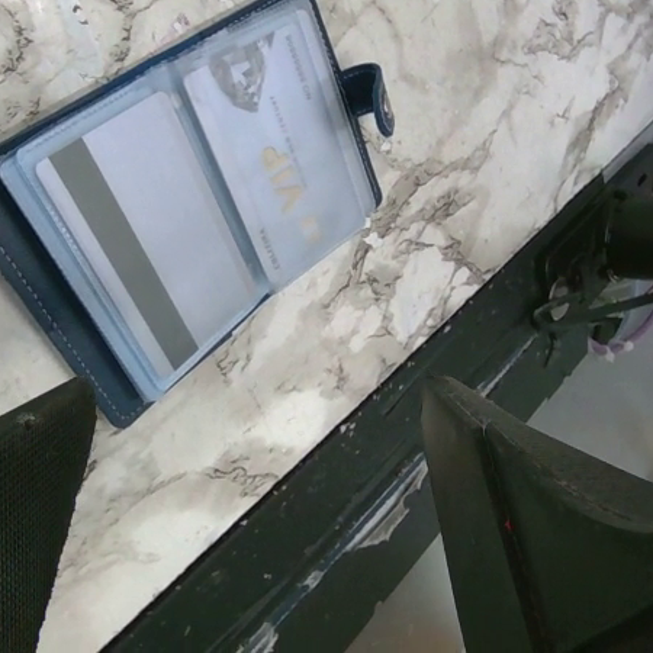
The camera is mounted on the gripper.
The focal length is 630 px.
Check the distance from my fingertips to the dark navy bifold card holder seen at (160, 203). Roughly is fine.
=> about 92 mm
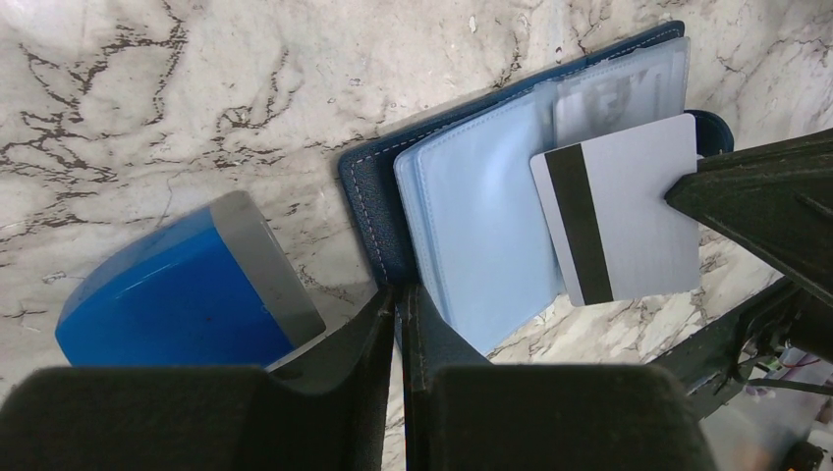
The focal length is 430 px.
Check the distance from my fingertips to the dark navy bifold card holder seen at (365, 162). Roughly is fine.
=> about 48 mm
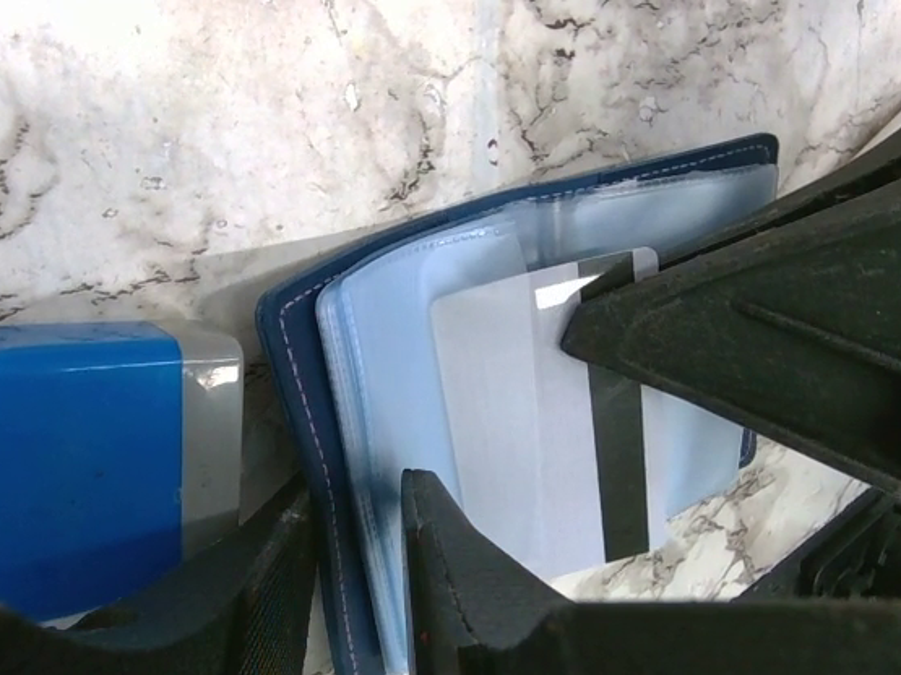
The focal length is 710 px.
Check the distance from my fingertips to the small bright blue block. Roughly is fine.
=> about 72 mm
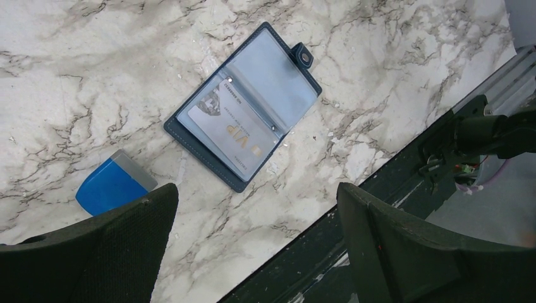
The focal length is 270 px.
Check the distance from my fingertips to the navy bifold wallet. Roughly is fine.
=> about 138 mm
